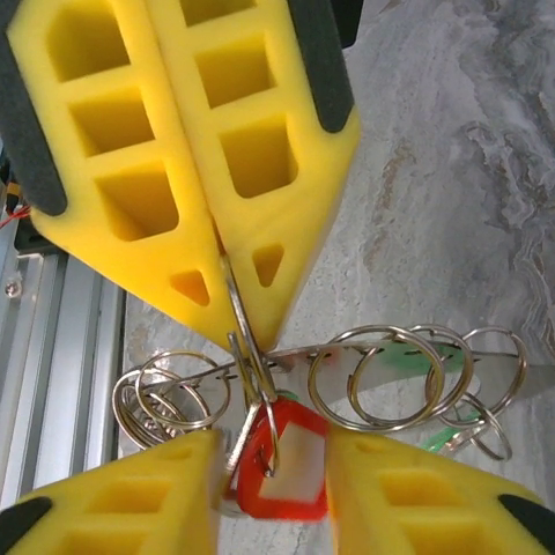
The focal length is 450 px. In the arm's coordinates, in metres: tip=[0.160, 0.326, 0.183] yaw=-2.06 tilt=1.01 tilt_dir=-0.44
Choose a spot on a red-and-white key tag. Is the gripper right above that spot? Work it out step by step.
Red-and-white key tag: pixel (283, 470)
Spot straight below the gripper: (274, 448)
Offset right in the image ≈ 0.001 m
Offset up in the image ≈ -0.004 m
Image right, in the arm's axes = (cos(yaw), sin(yaw)) = (cos(-2.06), sin(-2.06)) = (-0.470, -0.883)
Image up, in the arm's axes = (-sin(yaw), cos(yaw)) = (0.883, -0.470)
Move = offset right × image right + offset up × image up = 0.001 × (-0.470, -0.883) + (-0.004) × (0.883, -0.470) = (-0.004, 0.001) m
Goal = tip + move = (0.160, 0.326) + (-0.004, 0.001) = (0.156, 0.327) m
Length of the move = √((-0.004)² + 0.001²) = 0.004 m
Lined up (within 0.02 m)? 0.004 < 0.02, so yes
